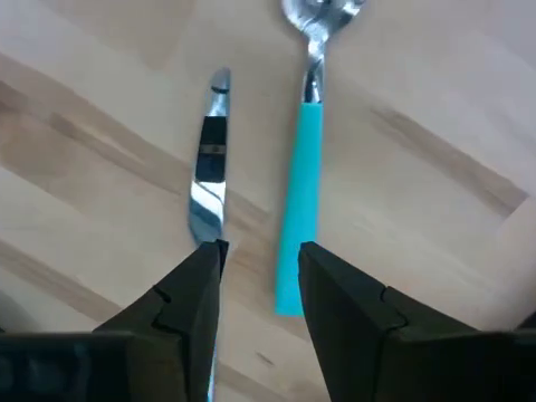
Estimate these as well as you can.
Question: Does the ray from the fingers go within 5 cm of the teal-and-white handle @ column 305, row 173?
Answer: Yep.

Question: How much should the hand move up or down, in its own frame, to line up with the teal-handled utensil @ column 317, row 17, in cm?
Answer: 7.6 cm up.

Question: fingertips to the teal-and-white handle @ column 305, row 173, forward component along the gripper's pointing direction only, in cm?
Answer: 7.3 cm.

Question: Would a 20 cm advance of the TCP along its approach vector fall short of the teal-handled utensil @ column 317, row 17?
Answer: Nope.

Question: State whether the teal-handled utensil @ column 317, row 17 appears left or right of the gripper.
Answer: Right.

